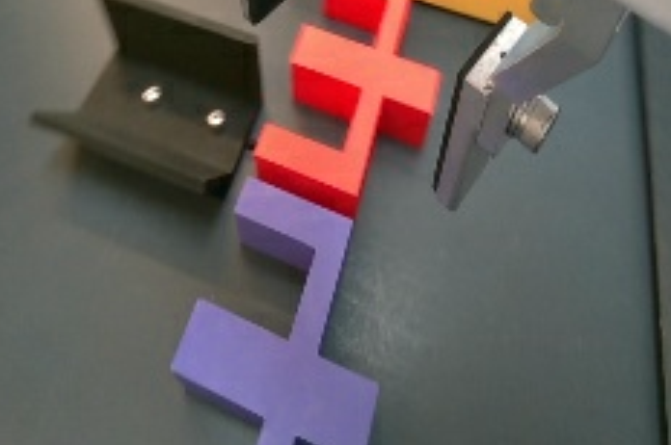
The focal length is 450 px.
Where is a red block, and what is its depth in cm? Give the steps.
Pixel: (371, 88)
Edge pixels: (293, 67), (428, 118)
Size in the image = √((428 - 293)² + (118 - 67)²) = 144 px
Physical size ≈ 9.7 cm
Distance from the camera = focal length × physical size / size in the image = 450 × 9.7 / 144 = 30.3 cm
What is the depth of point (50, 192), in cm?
29.9
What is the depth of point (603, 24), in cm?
8.3
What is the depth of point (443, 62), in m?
0.359
